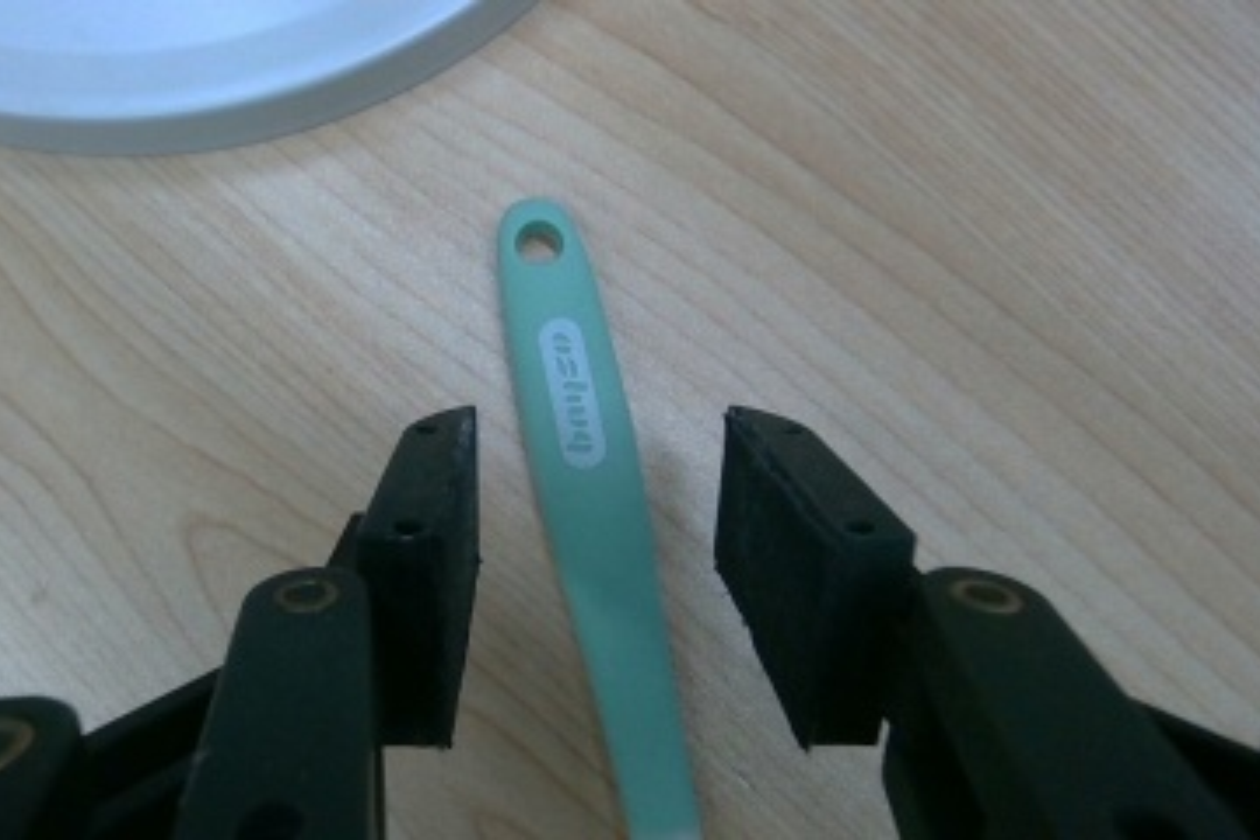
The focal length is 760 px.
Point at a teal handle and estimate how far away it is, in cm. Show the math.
Location: (589, 474)
Edges: (546, 534), (649, 511)
Size in pixels = √((649 − 546)² + (534 − 511)²) = 106 px
True size ≈ 1.7 cm
Distance from the camera = focal length × true size / size in pixels = 760 × 1.7 / 106 = 12.2 cm
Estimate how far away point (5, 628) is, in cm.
12.3
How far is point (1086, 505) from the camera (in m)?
0.131
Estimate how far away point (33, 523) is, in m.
0.125
